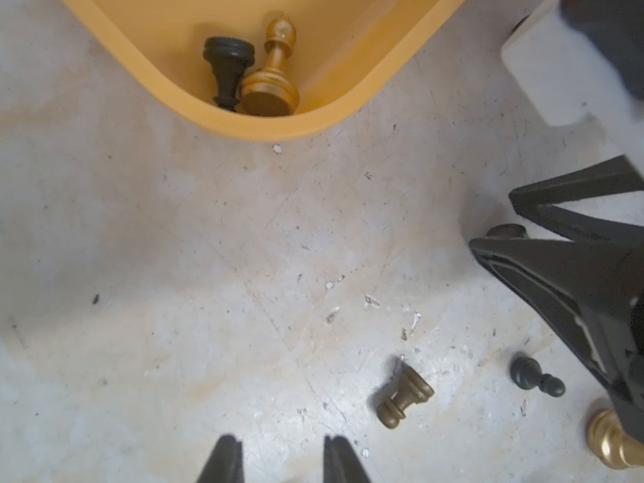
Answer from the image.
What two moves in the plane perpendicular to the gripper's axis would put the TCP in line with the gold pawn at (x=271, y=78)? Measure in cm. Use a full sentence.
The sideways and vertical offset from the gripper's axis to the gold pawn at (x=271, y=78) is 0.2 centimeters right and 6.4 centimeters up.
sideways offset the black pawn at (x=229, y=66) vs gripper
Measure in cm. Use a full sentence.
The horizontal offset in the image from the tool tip to the black pawn at (x=229, y=66) is 1.5 centimeters left.
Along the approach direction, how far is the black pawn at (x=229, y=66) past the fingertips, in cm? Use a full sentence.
In the pointing direction, the distance still to close between the jaws and the black pawn at (x=229, y=66) is 10.3 centimeters.
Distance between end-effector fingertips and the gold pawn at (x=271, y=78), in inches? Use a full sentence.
The separation between the fingertips and the gold pawn at (x=271, y=78) measures 4.6 inches.
